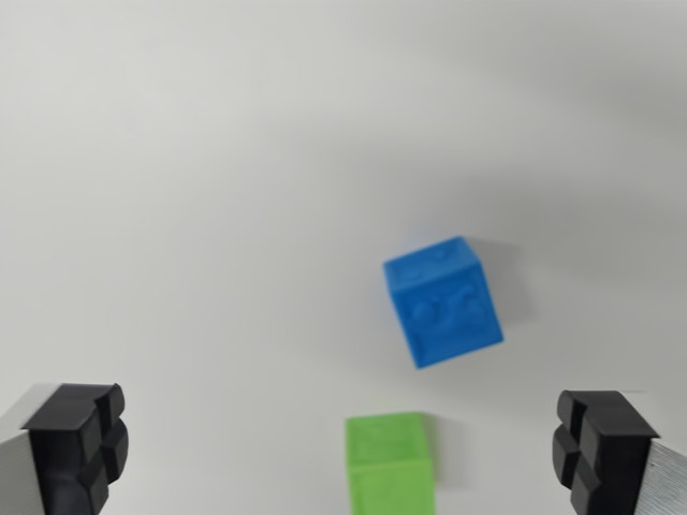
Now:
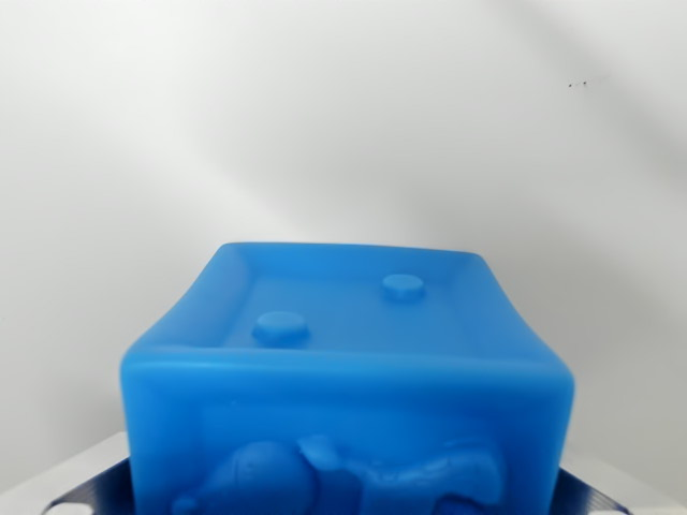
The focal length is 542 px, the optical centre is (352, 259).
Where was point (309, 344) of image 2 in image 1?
[425, 276]
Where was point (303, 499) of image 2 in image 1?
[437, 309]
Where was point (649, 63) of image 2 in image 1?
[488, 165]
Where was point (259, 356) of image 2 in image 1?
[416, 281]
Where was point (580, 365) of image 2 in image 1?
[509, 257]
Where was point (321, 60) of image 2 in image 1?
[395, 201]
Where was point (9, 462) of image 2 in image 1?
[341, 357]
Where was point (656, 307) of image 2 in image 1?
[525, 230]
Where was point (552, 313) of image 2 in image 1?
[493, 245]
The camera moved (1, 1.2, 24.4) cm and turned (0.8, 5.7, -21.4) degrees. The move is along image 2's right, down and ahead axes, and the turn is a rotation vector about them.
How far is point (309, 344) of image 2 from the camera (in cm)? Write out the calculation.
In image 1: (425, 276)
Lens distortion: small
Without the rotation = (425, 276) rotated by (-0.8, -5.7, 21.4) degrees = (359, 299)
Disparity in x = 359 − 309 = 50 px
Pixels from centre = 359 − 352 = 7 px
Depth = (focal length × move right − pixels from centre × move ahead) / disparity = (542 × 1 − 7 × 24.4) / 50 = (542 − 170.8) / 50 = 371.2 / 50 = 7.4 cm
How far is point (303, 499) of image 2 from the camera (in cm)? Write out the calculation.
In image 1: (437, 309)
Lens distortion: small
Without the rotation = (437, 309) rotated by (-0.8, -5.7, 21.4) degrees = (359, 333)
Disparity in y = 333 − 499 = -166 px
Pixels from centre = 333 − 259 = 74 px
Depth = (focal length × move down − pixels from centre × move ahead) / disparity = (542 × 1.2 − 74 × 24.4) / (-166) = (650.4 − 1805.6) / (-166) = -1155.2 / (-166) = 7.0 cm
